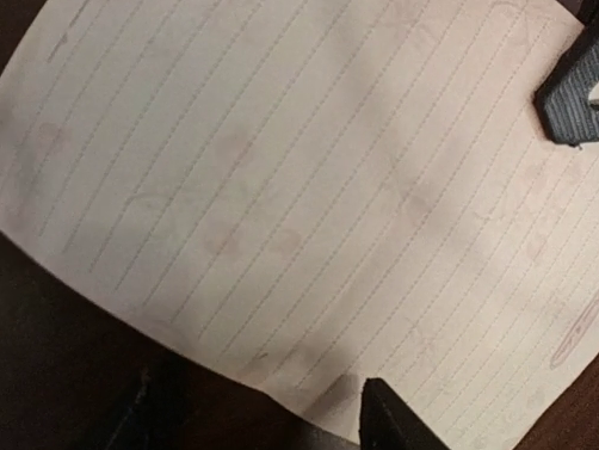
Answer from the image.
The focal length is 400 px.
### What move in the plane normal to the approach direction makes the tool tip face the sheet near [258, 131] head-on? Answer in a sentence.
0.0 inches to the left and 2.2 inches up should do it.

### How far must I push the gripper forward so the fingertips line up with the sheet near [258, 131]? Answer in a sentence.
It's 1.7 inches.

